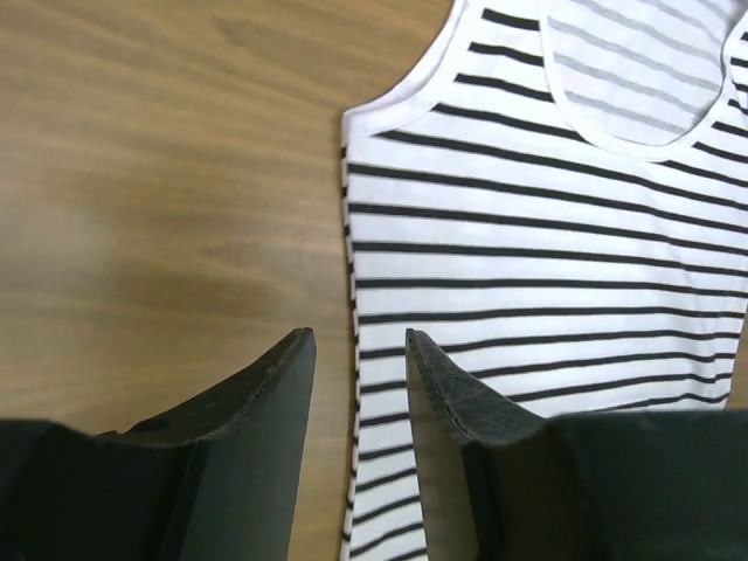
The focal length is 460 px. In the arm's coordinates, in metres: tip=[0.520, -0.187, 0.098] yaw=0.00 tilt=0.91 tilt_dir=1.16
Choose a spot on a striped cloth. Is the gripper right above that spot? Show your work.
Striped cloth: at (546, 193)
Where the gripper would land: (292, 310)
Offset right in the picture ≈ 0.158 m
Offset up in the picture ≈ 0.062 m
Picture right, in the arm's axes = (cos(yaw), sin(yaw)) = (cos(0.00), sin(0.00)) = (1.000, 0.000)
Picture up, in the arm's axes = (-sin(yaw), cos(yaw)) = (0.000, 1.000)
Move = offset right × picture right + offset up × picture up = 0.158 × (1.000, 0.000) + 0.062 × (0.000, 1.000) = (0.158, 0.062) m
Goal = tip + move = (0.520, -0.187) + (0.158, 0.062) = (0.678, -0.125) m
Length of the move = √(0.158² + 0.062²) = 0.170 m
Lined up (within 0.02 m)? 0.170 ≥ 0.02, so no
